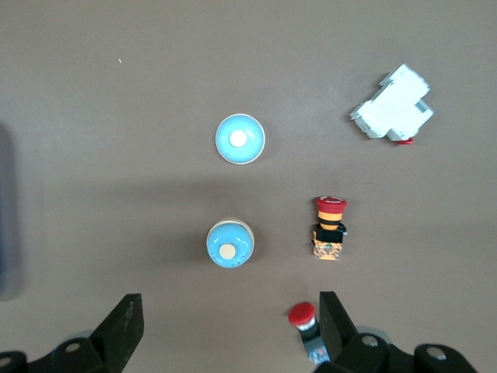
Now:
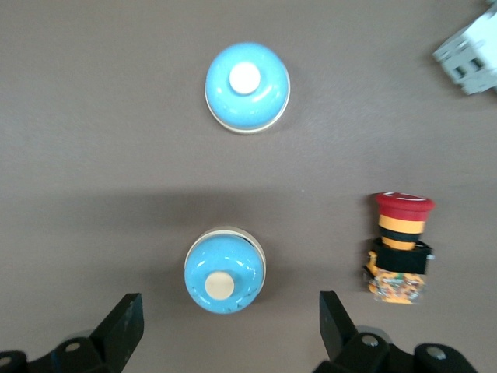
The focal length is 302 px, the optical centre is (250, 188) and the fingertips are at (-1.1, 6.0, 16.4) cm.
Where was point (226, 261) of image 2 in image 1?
[231, 238]
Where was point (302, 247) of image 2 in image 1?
[275, 229]
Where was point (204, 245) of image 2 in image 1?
[218, 229]
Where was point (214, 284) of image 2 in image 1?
[224, 251]
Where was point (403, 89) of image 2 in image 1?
[332, 136]
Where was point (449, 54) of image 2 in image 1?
[356, 118]
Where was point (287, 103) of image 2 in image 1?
[263, 147]
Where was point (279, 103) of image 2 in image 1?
[258, 150]
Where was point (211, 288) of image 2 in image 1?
[223, 253]
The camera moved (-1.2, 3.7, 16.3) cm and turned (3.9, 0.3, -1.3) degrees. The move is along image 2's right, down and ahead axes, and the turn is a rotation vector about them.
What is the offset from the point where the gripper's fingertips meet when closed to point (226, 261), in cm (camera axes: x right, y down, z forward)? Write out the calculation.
Match in image 1: (231, 238)
Lens distortion: small
With the camera's turn undone = (231, 238) rotated by (-3.9, -0.3, 1.3) degrees = (228, 259)
Shift in x = 228 - 226 = 2 px, too small to triangulate
Depth ~ 21.0 cm
Right of the camera = (x - centre x) * depth / focal length = (226 - 250) * 21.0 / 302 = -1.7 cm
Down from the camera = (y - centre y) * depth / focal length = (261 - 188) * 21.0 / 302 = 5.1 cm
From the fingertips = (right, down, depth) - fingertips = (-1.7, 5.1, 21.0) - (-1.1, 6.0, 16.4) = (-0.6, -0.9, 4.6) cm
Between the fingers? no
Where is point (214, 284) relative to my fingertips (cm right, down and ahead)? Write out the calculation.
Match in image 1: (224, 251)
Lens distortion: small
With the camera's turn undone = (224, 251) rotated by (-3.9, -0.3, 1.3) degrees = (220, 272)
Shift in y = 272 - 284 = -12 px
Pixels from centre = 272 - 188 = 84 px
Depth = (focal length * move down - pixels from centre * move ahead) / shift = (302 * 3.7 - 84 * 16.3) / (-12) = (1117.4 - 1369.2) / (-12) = -251.8 / (-12) = 21.0 cm
Right of the camera = (x - centre x) * depth / focal length = (214 - 250) * 21.0 / 302 = -2.5 cm
Down from the camera = (y - centre y) * depth / focal length = (284 - 188) * 21.0 / 302 = 6.7 cm
From the fingertips = (right, down, depth) - fingertips = (-2.5, 6.7, 21.0) - (-1.1, 6.0, 16.4) = (-1.4, 0.7, 4.6) cm
Between the fingers? no
